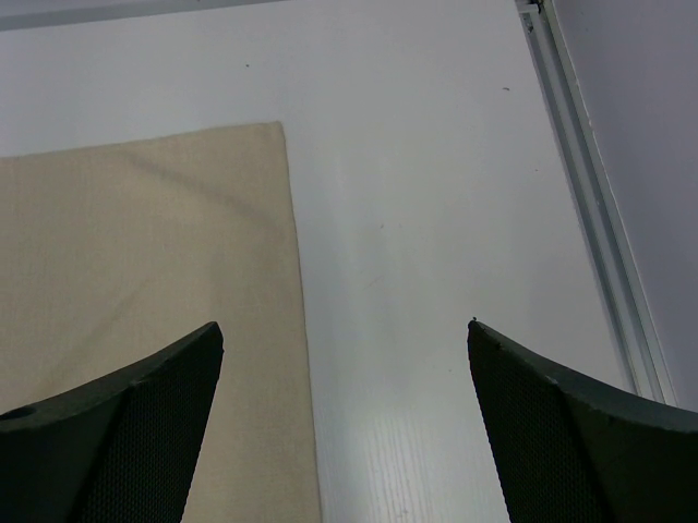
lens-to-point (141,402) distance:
3.5 in
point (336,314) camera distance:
14.5 in
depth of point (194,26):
17.4 in
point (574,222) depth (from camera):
15.3 in
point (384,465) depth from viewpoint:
13.3 in
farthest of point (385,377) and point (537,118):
point (537,118)
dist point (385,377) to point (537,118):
11.4 in
